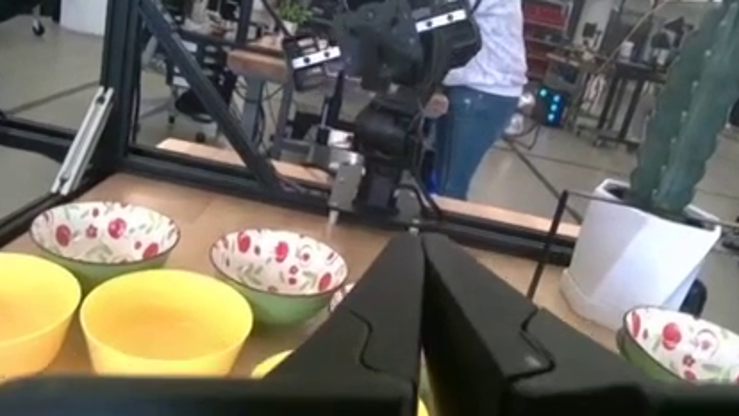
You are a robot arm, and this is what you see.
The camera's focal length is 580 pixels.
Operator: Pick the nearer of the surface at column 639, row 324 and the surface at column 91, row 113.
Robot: the surface at column 639, row 324
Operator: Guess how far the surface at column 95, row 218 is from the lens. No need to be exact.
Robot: approx. 55 centimeters
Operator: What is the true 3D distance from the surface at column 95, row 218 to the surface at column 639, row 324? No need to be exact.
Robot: approx. 48 centimeters
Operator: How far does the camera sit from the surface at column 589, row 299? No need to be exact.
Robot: approx. 65 centimeters
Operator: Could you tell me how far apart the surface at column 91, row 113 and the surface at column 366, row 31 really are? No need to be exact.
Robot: approx. 40 centimeters
